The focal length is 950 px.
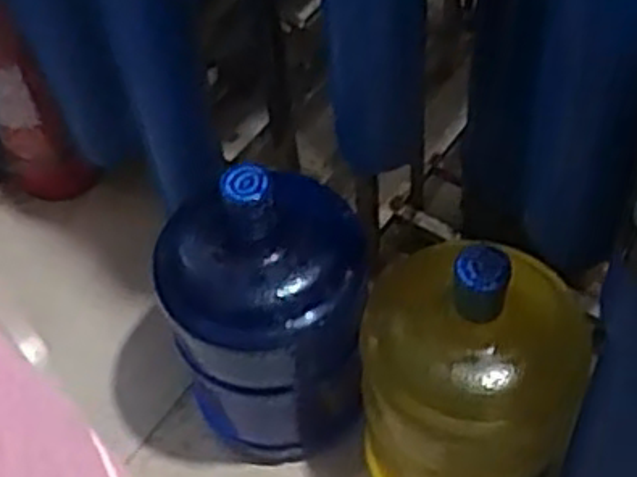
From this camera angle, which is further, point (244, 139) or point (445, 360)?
point (244, 139)

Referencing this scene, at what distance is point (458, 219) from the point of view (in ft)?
5.23

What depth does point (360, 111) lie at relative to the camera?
5.094ft

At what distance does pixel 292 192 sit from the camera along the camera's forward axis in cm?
127.1

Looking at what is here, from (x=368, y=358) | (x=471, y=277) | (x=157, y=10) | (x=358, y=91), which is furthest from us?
(x=358, y=91)

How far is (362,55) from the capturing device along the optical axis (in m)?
1.44

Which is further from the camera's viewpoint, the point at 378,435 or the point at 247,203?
the point at 378,435

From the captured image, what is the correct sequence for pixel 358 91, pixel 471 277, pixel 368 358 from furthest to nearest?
pixel 358 91 → pixel 368 358 → pixel 471 277

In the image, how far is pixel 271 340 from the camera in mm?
1100

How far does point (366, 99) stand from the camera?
1.52 meters

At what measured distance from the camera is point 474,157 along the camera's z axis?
1.56 meters

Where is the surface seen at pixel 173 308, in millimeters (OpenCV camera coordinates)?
(-174, 84, 1155)

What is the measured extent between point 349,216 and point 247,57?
1.522 ft

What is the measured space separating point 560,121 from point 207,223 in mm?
565

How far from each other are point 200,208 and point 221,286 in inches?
3.85

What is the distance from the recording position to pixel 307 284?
111.3 cm

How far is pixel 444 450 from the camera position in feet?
3.42

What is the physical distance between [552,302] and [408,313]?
170 millimetres

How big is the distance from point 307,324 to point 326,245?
214mm

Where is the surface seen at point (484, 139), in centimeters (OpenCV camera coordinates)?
(27.2, -16.2, 154.6)

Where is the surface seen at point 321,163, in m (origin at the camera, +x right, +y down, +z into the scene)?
(0.006, -0.125, 1.584)

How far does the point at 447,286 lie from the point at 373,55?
47.8 cm
